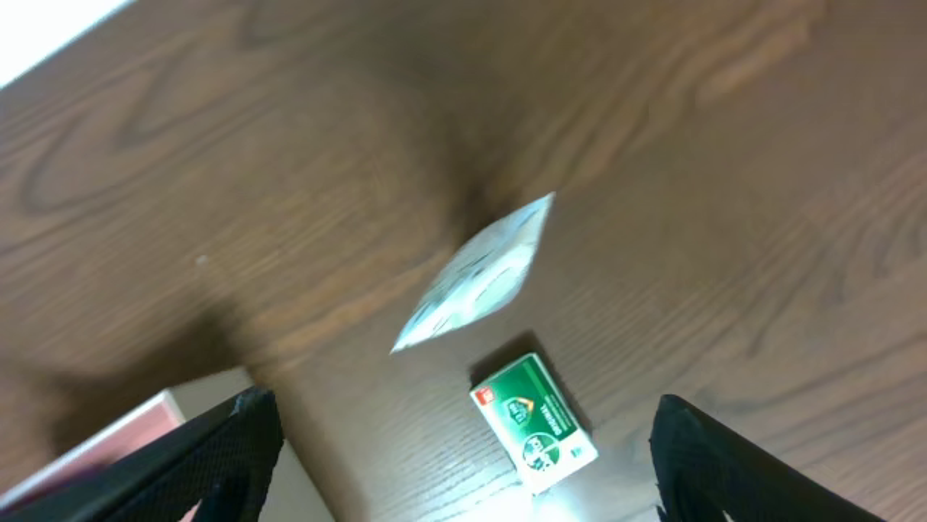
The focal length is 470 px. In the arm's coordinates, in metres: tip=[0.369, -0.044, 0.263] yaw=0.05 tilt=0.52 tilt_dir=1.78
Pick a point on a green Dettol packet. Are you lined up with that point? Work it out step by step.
Green Dettol packet: at (519, 400)
Where the gripper would land: (493, 333)
Gap right in the picture ≈ 0.019 m
Gap up in the picture ≈ -0.046 m
Picture right, in the arm's axes = (cos(yaw), sin(yaw)) = (cos(0.05), sin(0.05)) = (0.999, 0.050)
Picture up, in the arm's axes = (-sin(yaw), cos(yaw)) = (-0.050, 0.999)
Move = gap right * picture right + gap up * picture up = 0.019 * (0.999, 0.050) + (-0.046) * (-0.050, 0.999) = (0.021, -0.045) m
New position = tip + move = (0.369, -0.044) + (0.021, -0.045) = (0.390, -0.089) m
Distance to move = sqrt(0.021^2 + (-0.045)^2) = 0.050 m
Lined up (within 0.02 m)? 0.050 >= 0.02, so no
